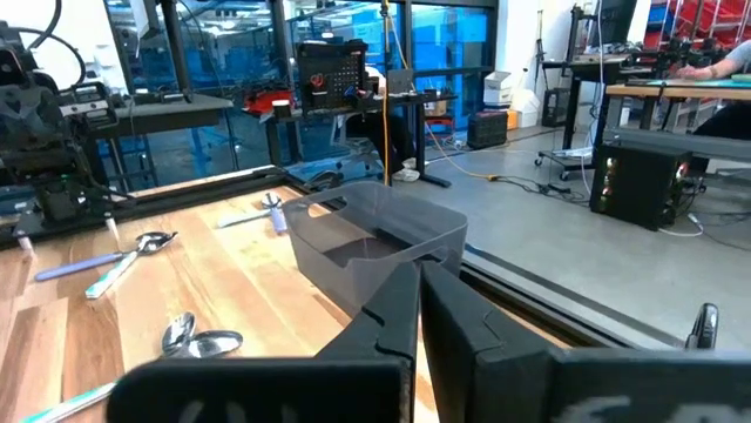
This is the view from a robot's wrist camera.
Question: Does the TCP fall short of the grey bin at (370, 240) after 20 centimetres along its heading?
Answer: yes

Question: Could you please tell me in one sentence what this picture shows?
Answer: A black gripper is held over a wooden tabletop with a grey plastic bin and several spoons, in a busy workshop-like room.

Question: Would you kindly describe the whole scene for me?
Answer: In the foreground, a black gripper reaches over a wooden table holding metal spoons, some with colored handles, and a translucent grey bin. Black robotic equipment stands at the left edge of the table. Behind it is a workshop-like room with desks, cables on a grey floor, large glass panels and people partly in view.

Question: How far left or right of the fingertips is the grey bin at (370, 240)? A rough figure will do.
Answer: My estimate is 3 centimetres to the left.

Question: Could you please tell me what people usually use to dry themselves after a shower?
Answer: A towel.

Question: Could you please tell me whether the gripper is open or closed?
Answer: It looks closed.

